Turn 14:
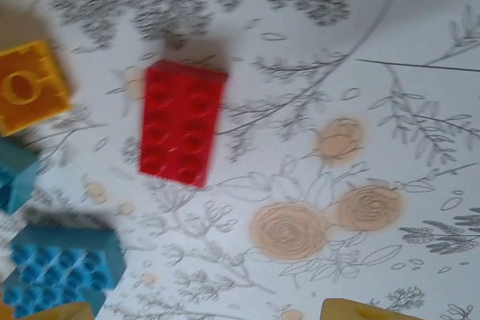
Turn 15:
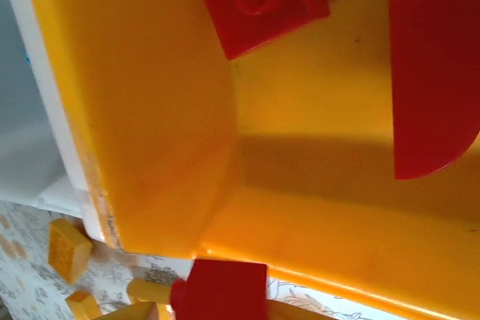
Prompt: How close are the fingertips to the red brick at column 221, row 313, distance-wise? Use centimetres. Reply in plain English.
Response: Straight-line range from the fingertips to the red brick at column 221, row 313: 1.1 centimeters.

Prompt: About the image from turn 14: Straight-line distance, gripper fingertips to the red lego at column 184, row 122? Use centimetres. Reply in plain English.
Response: The red lego at column 184, row 122 sits 7.6 centimeters from the gripper's fingertips.

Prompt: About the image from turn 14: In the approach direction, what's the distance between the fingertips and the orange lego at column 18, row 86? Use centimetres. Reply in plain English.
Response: In the gripper's forward direction, the gap from the tips to the orange lego at column 18, row 86 measures 8.3 centimeters.

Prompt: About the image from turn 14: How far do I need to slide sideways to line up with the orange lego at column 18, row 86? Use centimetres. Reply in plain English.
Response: The sideways correction needed to align the end effector with the orange lego at column 18, row 86 is 8.1 centimeters to the left.

